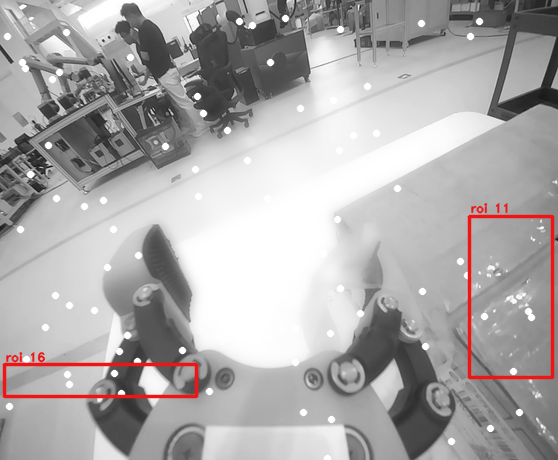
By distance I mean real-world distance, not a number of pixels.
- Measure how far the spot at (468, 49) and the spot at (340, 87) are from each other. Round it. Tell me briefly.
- Looks like 1.9 m.
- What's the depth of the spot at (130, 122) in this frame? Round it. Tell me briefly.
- 2.5 m.
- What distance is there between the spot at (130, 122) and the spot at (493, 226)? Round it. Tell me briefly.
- Around 3.4 m.
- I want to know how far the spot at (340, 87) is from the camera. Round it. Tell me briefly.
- It's 2.7 m away.
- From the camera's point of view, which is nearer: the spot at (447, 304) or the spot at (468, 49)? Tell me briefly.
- It's the spot at (447, 304).
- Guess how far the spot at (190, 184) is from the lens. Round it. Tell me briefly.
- Approximately 2.0 m.
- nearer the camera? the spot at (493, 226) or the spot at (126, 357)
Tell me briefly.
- That's the spot at (126, 357).
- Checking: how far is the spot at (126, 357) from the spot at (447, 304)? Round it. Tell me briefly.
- 0.2 m or so.
